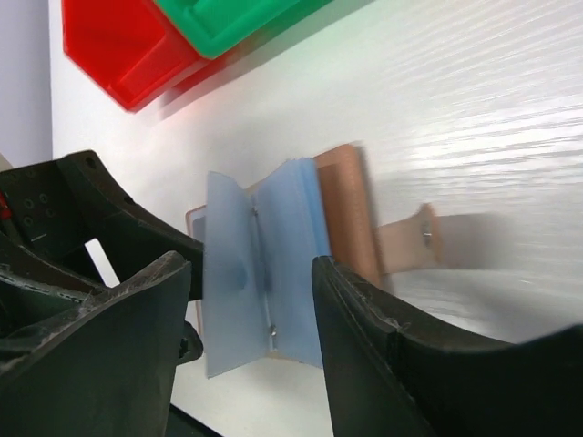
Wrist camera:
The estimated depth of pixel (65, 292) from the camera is 141 mm.
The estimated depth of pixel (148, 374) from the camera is 97 mm.
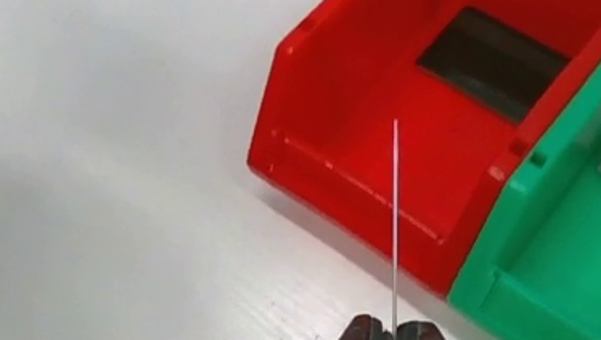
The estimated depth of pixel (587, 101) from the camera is 281 mm.
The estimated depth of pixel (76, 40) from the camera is 447 mm.
